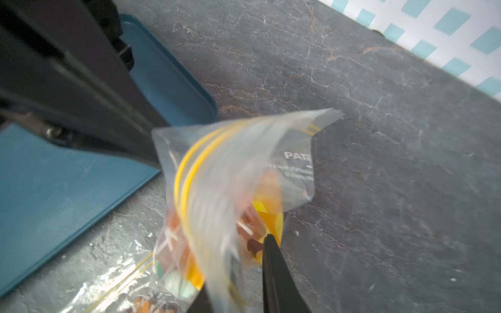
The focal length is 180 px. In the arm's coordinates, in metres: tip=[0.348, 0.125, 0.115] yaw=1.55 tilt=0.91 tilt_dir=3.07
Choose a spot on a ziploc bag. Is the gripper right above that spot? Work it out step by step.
Ziploc bag: at (211, 244)
Going straight down, the gripper lands at: (240, 246)
Error right in the picture ≈ -0.016 m
Error up in the picture ≈ 0.004 m
Picture right, in the arm's axes = (cos(yaw), sin(yaw)) = (cos(1.55), sin(1.55)) = (0.021, 1.000)
Picture up, in the arm's axes = (-sin(yaw), cos(yaw)) = (-1.000, 0.021)
Move = error right × picture right + error up × picture up = -0.016 × (0.021, 1.000) + 0.004 × (-1.000, 0.021) = (-0.004, -0.016) m
New position = tip + move = (0.348, 0.125) + (-0.004, -0.016) = (0.344, 0.109) m
Length of the move = √((-0.004)² + (-0.016)²) = 0.016 m
Lined up (within 0.02 m)? 0.016 < 0.02, so yes
